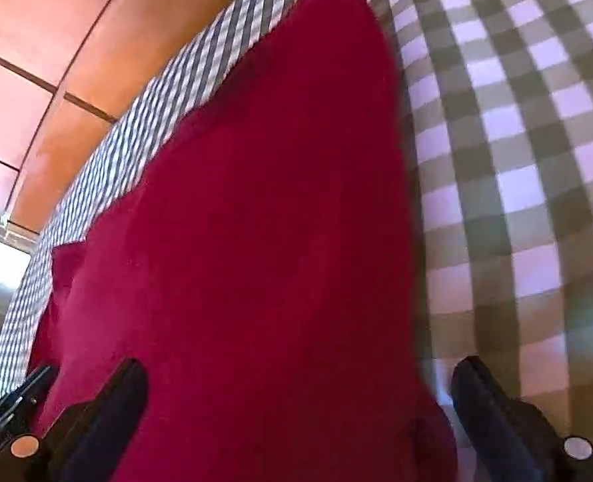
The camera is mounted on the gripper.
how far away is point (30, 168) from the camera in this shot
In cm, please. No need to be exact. The camera is 82 cm from point (30, 168).
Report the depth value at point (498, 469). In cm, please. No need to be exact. I'd say 8 cm.
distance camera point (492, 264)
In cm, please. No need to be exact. The depth is 14 cm.
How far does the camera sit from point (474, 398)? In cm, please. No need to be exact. 10 cm, roughly.
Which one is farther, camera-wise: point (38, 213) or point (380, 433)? Looks like point (38, 213).
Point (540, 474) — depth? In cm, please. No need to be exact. About 7 cm from the camera.
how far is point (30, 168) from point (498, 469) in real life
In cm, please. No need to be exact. That's roughly 103 cm.
